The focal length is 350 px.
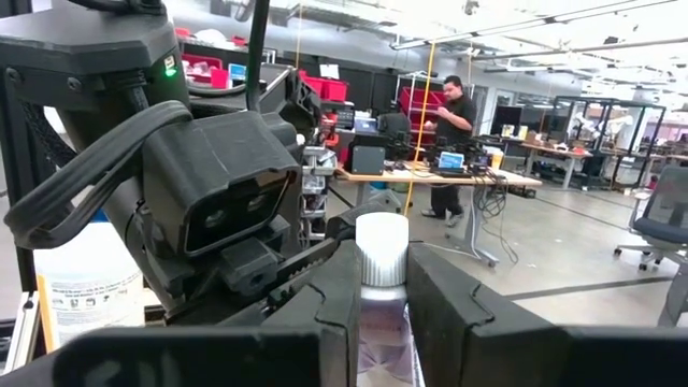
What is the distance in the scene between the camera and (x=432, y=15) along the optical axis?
190.61 inches

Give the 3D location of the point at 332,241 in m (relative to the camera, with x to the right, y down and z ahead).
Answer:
(-0.007, 0.025, 0.188)

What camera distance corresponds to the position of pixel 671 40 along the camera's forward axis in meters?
4.674

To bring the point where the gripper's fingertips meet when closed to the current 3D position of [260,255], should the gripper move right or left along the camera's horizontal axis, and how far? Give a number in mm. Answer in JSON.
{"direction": "left", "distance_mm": 49}

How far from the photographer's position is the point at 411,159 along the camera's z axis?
9.645 feet

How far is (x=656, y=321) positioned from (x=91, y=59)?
3.372 metres

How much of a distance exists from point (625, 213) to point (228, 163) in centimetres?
644.6

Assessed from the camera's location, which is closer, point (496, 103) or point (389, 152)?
point (389, 152)

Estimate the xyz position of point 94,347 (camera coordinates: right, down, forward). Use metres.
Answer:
(-0.025, 0.015, 0.035)

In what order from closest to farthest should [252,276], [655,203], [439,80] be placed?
1. [252,276]
2. [655,203]
3. [439,80]

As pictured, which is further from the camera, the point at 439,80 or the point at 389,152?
the point at 439,80

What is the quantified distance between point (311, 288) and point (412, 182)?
2372 millimetres

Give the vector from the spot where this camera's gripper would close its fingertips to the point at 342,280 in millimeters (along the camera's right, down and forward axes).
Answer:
(-11, 0, -33)

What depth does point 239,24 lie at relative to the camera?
4.685 m

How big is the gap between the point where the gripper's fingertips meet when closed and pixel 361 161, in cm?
223.1

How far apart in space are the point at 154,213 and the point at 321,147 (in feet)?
6.970

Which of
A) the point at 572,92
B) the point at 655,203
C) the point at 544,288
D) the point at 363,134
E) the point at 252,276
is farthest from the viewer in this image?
the point at 572,92

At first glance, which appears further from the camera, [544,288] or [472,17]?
[472,17]

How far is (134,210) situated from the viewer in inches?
6.64

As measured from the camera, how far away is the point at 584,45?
5269 millimetres

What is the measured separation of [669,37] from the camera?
15.452ft

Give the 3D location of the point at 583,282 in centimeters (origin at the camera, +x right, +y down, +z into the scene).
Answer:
(199.2, 72.9, 288.4)

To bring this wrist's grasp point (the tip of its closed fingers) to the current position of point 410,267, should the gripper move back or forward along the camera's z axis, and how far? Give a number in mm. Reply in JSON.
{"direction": "back", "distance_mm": 18}

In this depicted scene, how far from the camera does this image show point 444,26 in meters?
4.949

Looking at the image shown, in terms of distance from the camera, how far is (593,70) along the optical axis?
558.9 centimetres

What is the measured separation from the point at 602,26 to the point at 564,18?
1110 millimetres

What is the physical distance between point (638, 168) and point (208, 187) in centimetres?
721.5
